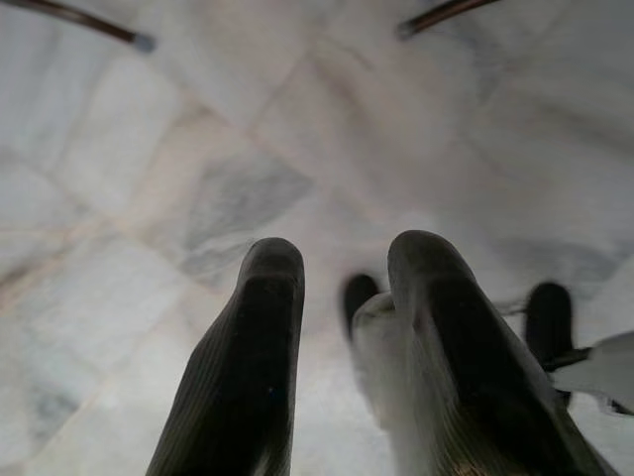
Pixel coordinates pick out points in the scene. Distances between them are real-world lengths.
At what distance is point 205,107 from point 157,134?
9.3 centimetres

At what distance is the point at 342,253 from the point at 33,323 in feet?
1.781

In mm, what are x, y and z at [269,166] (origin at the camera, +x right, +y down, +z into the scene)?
(-80, -115, 655)

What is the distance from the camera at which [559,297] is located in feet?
1.996

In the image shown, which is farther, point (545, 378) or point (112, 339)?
point (112, 339)

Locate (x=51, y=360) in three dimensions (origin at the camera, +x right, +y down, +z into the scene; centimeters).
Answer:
(-45.9, 21.1, 69.1)

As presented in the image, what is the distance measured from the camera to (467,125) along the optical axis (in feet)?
2.087

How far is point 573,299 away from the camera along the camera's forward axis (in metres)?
0.623

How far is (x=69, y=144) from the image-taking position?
685 millimetres

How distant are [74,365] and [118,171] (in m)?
0.340

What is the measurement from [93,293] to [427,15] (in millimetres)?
686

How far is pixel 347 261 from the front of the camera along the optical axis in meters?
0.647

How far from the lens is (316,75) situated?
64.8cm

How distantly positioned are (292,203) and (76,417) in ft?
1.713

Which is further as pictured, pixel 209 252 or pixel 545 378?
pixel 209 252

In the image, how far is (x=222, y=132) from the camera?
2.166 feet

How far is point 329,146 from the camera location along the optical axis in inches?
25.46

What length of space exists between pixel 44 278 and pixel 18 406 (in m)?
0.226

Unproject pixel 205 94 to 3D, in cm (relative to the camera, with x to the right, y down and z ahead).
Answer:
(-18.6, -23.3, 66.2)

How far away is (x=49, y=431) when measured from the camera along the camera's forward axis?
0.695 metres
